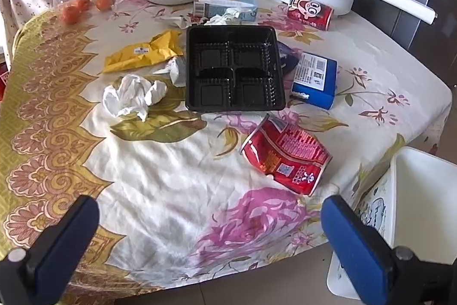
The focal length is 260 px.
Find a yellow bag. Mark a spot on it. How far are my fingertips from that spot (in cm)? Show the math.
Where the fingertips would meet: pixel (208, 192), depth ≈ 13.1 cm
Yellow bag: pixel (138, 55), depth ≈ 37.5 cm
Ahead = object depth - fingertip depth = 37.5 - 13.1 = 24.4 cm
Right of the fingertips ≈ -10.5 cm
Down from the fingertips ≈ -13.6 cm
Distance = √(ahead² + right² + down²) = √(24.4² + (-10.5)² + (-13.6)²) = 29.8 cm
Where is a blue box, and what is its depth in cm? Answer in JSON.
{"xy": [314, 86], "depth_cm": 31.2}
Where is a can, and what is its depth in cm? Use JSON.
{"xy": [317, 14], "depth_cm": 43.8}
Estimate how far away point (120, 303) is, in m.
0.415
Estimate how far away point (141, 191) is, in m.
0.247
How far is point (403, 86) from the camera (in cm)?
36.0
